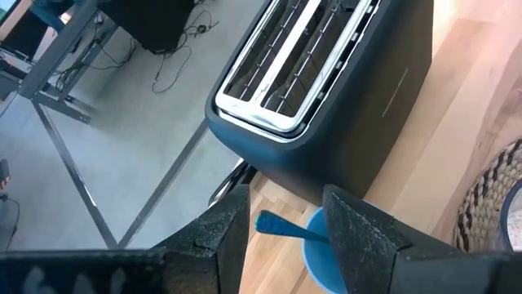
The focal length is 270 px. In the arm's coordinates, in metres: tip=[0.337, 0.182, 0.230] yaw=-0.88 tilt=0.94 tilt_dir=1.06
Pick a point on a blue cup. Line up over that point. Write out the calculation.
Blue cup: pixel (327, 257)
Going straight down, the gripper lands at: (367, 256)
Offset right in the picture ≈ -0.026 m
Offset up in the picture ≈ -0.007 m
Picture right, in the arm's axes = (cos(yaw), sin(yaw)) = (cos(-0.88), sin(-0.88)) = (0.637, -0.771)
Picture up, in the arm's axes = (-sin(yaw), cos(yaw)) = (0.771, 0.637)
Move = offset right × picture right + offset up × picture up = -0.026 × (0.637, -0.771) + (-0.007) × (0.771, 0.637) = (-0.022, 0.016) m
New position = tip + move = (0.337, 0.182) + (-0.022, 0.016) = (0.315, 0.198) m
Length of the move = √((-0.022)² + 0.016²) = 0.027 m
Lined up already (within 0.02 m)? 0.027 ≥ 0.02, so no
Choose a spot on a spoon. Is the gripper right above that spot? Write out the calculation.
Spoon: pixel (290, 229)
Going straight down, the gripper lands at: (367, 256)
Offset right in the picture ≈ -0.042 m
Offset up in the picture ≈ 0.011 m
Picture right, in the arm's axes = (cos(yaw), sin(yaw)) = (cos(-0.88), sin(-0.88)) = (0.637, -0.771)
Picture up, in the arm's axes = (-sin(yaw), cos(yaw)) = (0.771, 0.637)
Move = offset right × picture right + offset up × picture up = -0.042 × (0.637, -0.771) + 0.011 × (0.771, 0.637) = (-0.018, 0.039) m
New position = tip + move = (0.337, 0.182) + (-0.018, 0.039) = (0.319, 0.221) m
Length of the move = √((-0.018)² + 0.039²) = 0.043 m
Lined up (within 0.02 m)? 0.043 ≥ 0.02, so no
